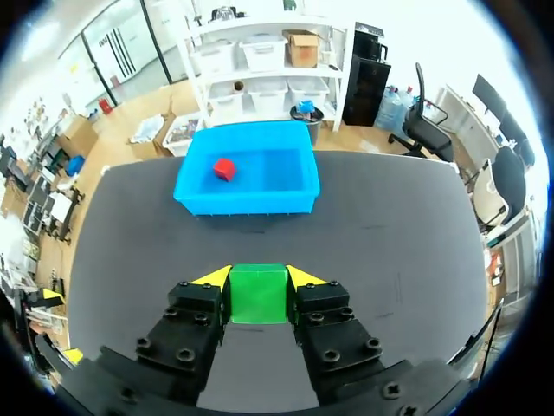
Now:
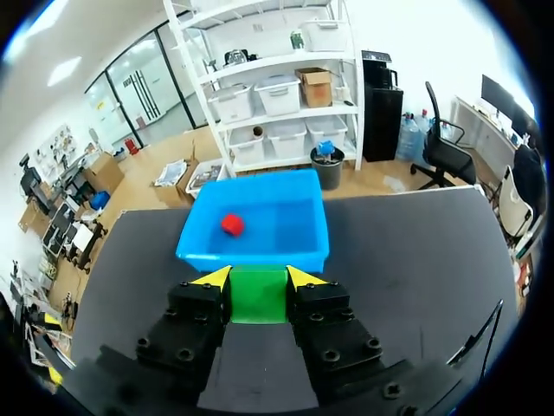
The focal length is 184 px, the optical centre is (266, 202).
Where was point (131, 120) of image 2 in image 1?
[105, 79]
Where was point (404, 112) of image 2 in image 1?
[389, 84]
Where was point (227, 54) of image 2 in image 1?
[214, 10]
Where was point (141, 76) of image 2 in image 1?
[118, 34]
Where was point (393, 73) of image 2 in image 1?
[383, 47]
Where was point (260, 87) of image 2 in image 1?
[245, 44]
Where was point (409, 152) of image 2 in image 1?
[388, 122]
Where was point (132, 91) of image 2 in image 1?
[108, 50]
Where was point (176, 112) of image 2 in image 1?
[152, 68]
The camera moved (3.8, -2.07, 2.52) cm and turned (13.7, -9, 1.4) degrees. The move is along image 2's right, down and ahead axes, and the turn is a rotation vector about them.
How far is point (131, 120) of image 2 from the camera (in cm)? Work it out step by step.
In image 1: (105, 79)
Lens distortion: too large to triangulate
Depth ≈ 284.5 cm
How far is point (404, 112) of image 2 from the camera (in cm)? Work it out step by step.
In image 1: (389, 84)
Lens distortion: too large to triangulate
Depth ≈ 125.0 cm
